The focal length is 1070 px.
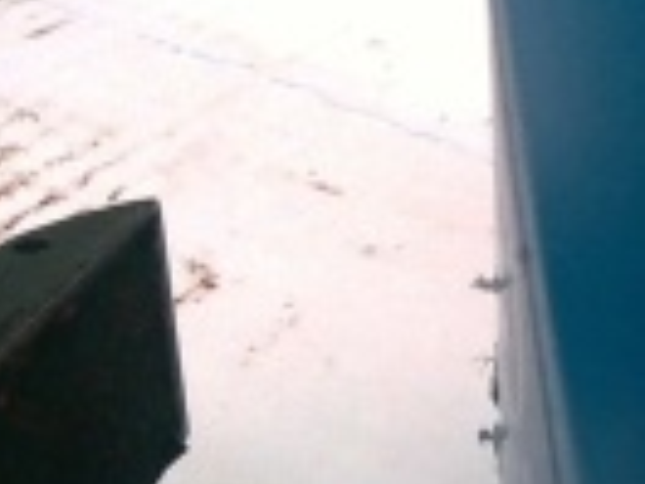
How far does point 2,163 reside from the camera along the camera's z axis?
0.767ft

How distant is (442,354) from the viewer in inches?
6.53

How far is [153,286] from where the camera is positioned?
0.097 metres

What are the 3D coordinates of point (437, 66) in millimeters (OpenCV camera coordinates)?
(27, -41, 245)

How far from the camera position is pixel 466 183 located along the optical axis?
0.203m

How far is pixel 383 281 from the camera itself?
183 millimetres

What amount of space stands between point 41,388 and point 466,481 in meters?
0.077

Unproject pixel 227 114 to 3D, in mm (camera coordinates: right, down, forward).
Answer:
(-19, -27, 238)

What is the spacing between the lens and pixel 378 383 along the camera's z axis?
0.535 feet

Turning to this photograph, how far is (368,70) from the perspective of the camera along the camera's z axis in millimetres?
246

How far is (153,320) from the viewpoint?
97mm

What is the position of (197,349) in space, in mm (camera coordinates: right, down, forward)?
(-18, 17, 177)

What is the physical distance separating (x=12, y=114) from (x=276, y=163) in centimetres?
6.7

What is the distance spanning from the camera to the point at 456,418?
0.507 feet
